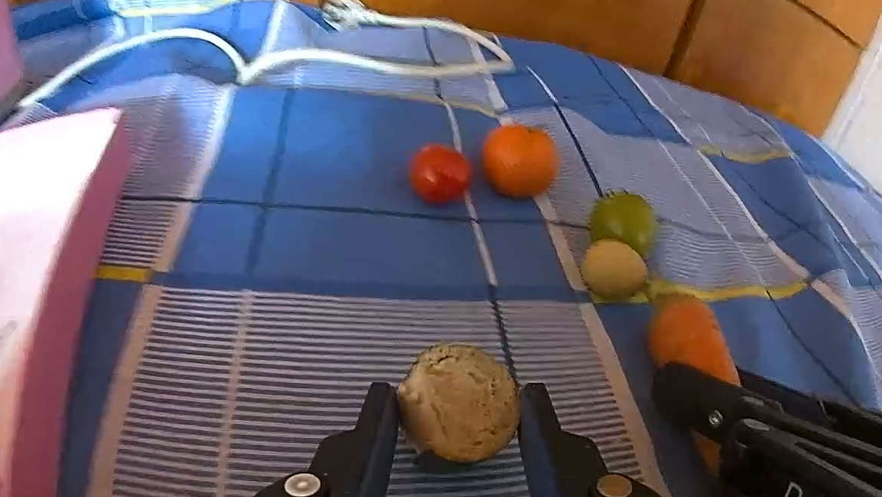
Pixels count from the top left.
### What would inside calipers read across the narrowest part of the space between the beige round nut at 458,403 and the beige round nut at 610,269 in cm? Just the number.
8.4

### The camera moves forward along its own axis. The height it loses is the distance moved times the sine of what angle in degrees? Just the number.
41

